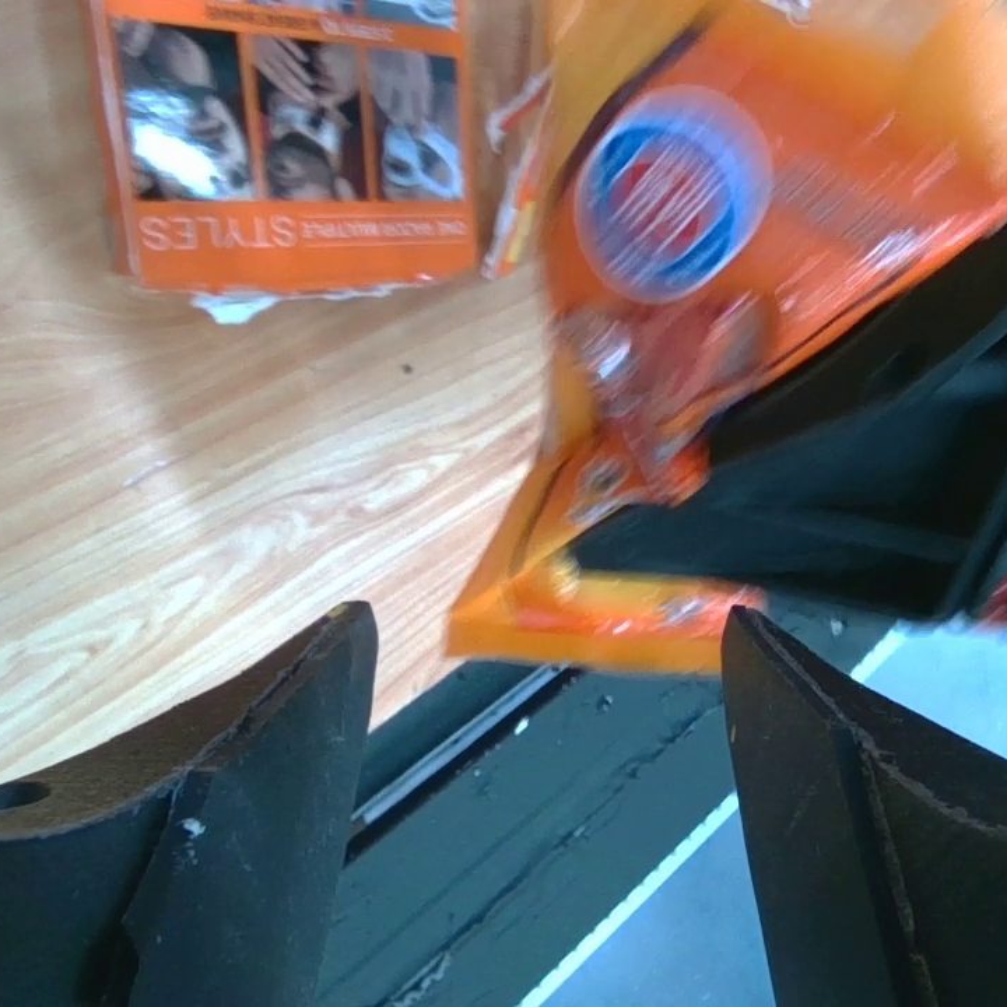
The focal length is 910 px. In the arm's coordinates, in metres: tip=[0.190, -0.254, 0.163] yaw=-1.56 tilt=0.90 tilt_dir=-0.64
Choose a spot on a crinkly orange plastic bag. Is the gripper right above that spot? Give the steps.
Crinkly orange plastic bag: pixel (792, 141)
Going straight down, the gripper lands at: (234, 486)
Error right in the image ≈ 0.027 m
Error up in the image ≈ 0.076 m
Image right, in the arm's axes = (cos(yaw), sin(yaw)) = (cos(-1.56), sin(-1.56)) = (0.011, -1.000)
Image up, in the arm's axes = (-sin(yaw), cos(yaw)) = (1.000, 0.011)
Move = error right × image right + error up × image up = 0.027 × (0.011, -1.000) + 0.076 × (1.000, 0.011) = (0.076, -0.026) m
New position = tip + move = (0.190, -0.254) + (0.076, -0.026) = (0.266, -0.280) m
Length of the move = √(0.076² + (-0.026)²) = 0.080 m
Lined up (within 0.02 m)? 0.080 ≥ 0.02, so no
